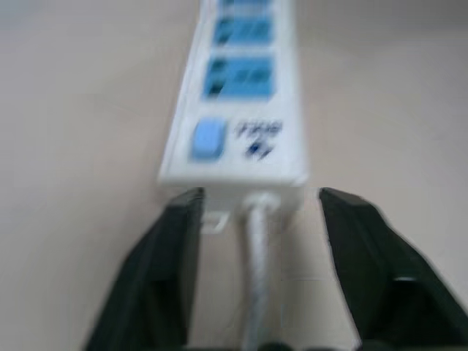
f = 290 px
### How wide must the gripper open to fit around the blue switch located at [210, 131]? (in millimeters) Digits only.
14

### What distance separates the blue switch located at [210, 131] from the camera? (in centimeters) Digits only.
13.3

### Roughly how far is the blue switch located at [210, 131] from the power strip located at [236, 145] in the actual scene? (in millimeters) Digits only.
14

